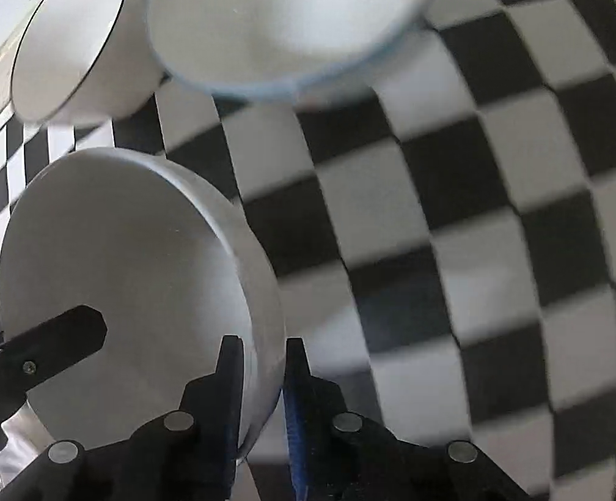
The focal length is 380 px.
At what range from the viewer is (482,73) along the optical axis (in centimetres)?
13.4

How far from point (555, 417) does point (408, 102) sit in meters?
0.148

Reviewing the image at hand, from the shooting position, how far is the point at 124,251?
0.134m

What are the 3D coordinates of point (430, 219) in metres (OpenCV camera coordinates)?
(0.049, -0.012, 0.145)

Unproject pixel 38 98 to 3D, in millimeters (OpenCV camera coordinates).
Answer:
(-161, -95, 172)

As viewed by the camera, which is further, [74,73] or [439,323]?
[74,73]

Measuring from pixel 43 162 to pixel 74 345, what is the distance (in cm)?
19.0

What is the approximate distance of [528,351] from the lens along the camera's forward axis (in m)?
0.130

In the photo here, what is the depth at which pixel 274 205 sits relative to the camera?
0.548 feet

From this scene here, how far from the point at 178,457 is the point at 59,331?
8.6cm

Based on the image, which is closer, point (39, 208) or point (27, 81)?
point (39, 208)

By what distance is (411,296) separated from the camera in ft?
0.484

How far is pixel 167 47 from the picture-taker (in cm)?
11.5

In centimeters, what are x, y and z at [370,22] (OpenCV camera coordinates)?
(3.2, -10.2, 14.7)

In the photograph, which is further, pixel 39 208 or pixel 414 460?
pixel 39 208

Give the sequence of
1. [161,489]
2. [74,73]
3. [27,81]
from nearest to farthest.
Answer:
[161,489] < [27,81] < [74,73]

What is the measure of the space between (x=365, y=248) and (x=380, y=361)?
4.8cm

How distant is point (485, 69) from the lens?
13.3cm

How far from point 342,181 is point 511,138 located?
0.244ft

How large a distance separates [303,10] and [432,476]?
0.187m

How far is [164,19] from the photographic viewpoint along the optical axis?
0.118 metres

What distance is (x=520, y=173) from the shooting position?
0.131 meters

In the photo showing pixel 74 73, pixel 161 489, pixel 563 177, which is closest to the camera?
pixel 161 489
